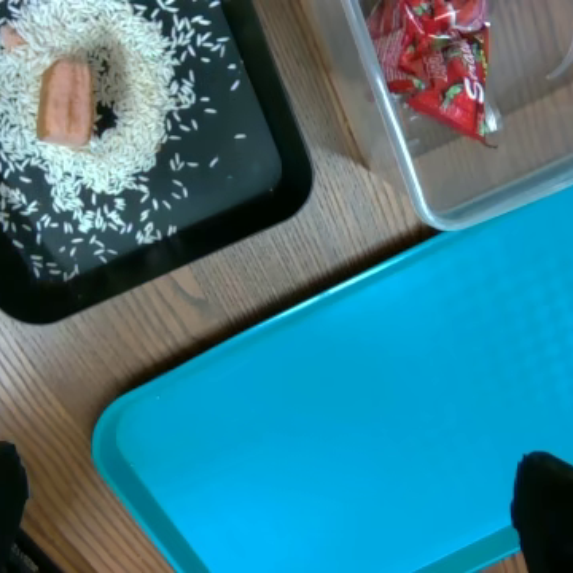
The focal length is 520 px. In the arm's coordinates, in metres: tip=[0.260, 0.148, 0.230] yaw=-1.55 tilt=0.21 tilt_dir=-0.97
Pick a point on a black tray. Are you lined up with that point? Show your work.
Black tray: pixel (231, 209)
Going straight down, the gripper lands at: (203, 214)
Error right in the image: about 0.017 m
Error up in the image: about 0.004 m
Image right, in the arm's axes = (cos(yaw), sin(yaw)) = (cos(-1.55), sin(-1.55)) = (0.021, -1.000)
Image up, in the arm's axes = (-sin(yaw), cos(yaw)) = (1.000, 0.021)
Move = error right * image right + error up * image up = 0.017 * (0.021, -1.000) + 0.004 * (1.000, 0.021) = (0.004, -0.017) m
New position = tip + move = (0.260, 0.148) + (0.004, -0.017) = (0.264, 0.131) m
Distance to move = sqrt(0.004^2 + (-0.017)^2) = 0.017 m
Lined up (within 0.02 m)? 0.017 < 0.02, so yes
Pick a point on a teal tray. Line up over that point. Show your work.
Teal tray: pixel (312, 454)
Going straight down, the gripper lands at: (203, 214)
Error right in the image: about 0.075 m
Error up in the image: about -0.185 m
Image right, in the arm's axes = (cos(yaw), sin(yaw)) = (cos(-1.55), sin(-1.55)) = (0.021, -1.000)
Image up, in the arm's axes = (-sin(yaw), cos(yaw)) = (1.000, 0.021)
Move = error right * image right + error up * image up = 0.075 * (0.021, -1.000) + (-0.185) * (1.000, 0.021) = (-0.183, -0.079) m
New position = tip + move = (0.260, 0.148) + (-0.183, -0.079) = (0.077, 0.069) m
Distance to move = sqrt((-0.183)^2 + (-0.079)^2) = 0.199 m
Already lined up (within 0.02 m)? 0.199 >= 0.02, so no
